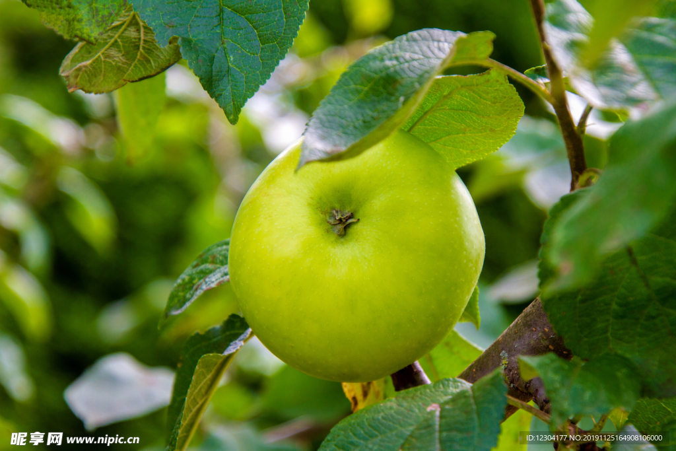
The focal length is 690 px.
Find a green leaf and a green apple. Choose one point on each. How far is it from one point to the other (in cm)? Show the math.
Green leaf: pixel (386, 89), depth ≈ 18.1 cm
Green apple: pixel (356, 259), depth ≈ 20.7 cm
Difference in the image plane ≈ 4.7 cm
Depth difference = 20.7 - 18.1 = 2.6 cm
Straight-line distance = √(difference in the image plane² + depth difference²) = √(4.7² + 2.6²) = 5.4 cm
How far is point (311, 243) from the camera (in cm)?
21.1
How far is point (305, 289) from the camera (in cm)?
20.6
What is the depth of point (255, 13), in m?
0.209
